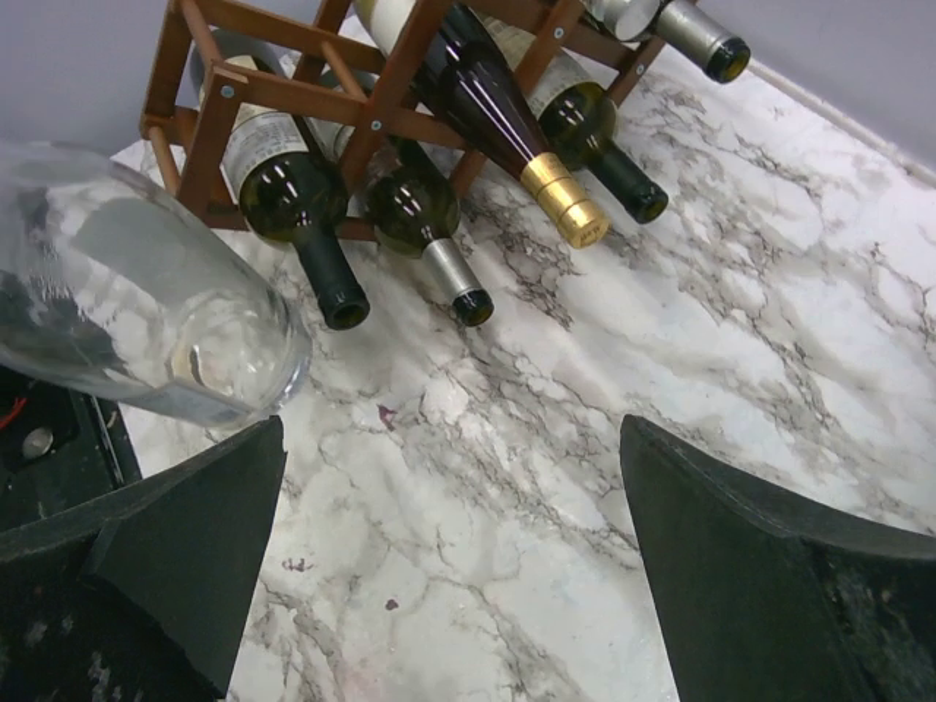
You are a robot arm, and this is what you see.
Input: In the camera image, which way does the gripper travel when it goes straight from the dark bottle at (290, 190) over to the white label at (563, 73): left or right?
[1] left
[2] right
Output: [2]
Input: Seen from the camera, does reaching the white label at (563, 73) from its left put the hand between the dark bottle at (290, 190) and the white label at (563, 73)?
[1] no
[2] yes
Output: [2]
